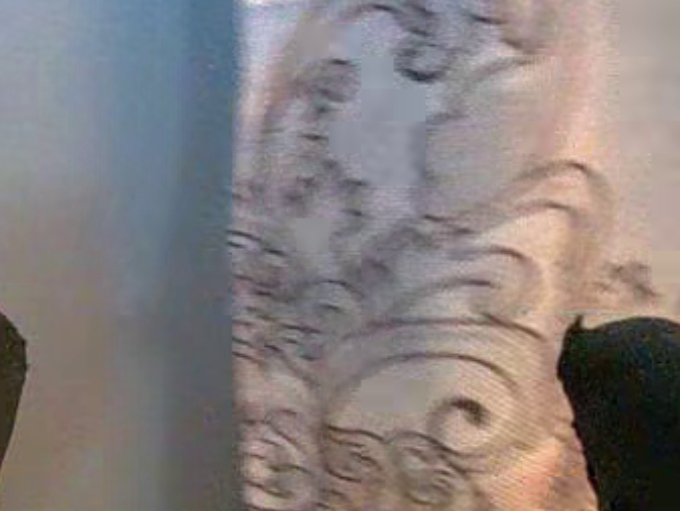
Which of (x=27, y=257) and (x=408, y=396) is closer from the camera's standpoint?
(x=408, y=396)

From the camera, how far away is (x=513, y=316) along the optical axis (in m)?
0.258

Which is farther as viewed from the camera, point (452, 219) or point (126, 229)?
point (126, 229)

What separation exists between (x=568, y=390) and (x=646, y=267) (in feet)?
0.618

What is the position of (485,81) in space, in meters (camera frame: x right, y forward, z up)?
(0.038, 0.232, 0.046)

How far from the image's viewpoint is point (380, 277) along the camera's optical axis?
25.3cm

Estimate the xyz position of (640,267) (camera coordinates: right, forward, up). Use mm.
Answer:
(95, 281, -4)

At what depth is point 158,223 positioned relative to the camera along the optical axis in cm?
43.0

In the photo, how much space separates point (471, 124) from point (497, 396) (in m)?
0.087

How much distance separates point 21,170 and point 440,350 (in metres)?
0.250

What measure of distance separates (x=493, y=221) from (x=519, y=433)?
74 mm

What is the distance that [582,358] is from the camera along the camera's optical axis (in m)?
0.103

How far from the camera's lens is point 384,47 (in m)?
0.235

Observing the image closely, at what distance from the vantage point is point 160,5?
35.9cm

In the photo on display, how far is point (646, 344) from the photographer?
9.5cm

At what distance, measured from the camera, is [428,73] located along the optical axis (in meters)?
0.233

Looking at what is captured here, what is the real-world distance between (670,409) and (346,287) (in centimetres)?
17.4

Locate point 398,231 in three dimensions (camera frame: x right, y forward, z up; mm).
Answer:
(16, 247, 7)

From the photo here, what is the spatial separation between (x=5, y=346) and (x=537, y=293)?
0.189 m

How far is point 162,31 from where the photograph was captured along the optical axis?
366 mm

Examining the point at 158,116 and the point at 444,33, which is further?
the point at 158,116
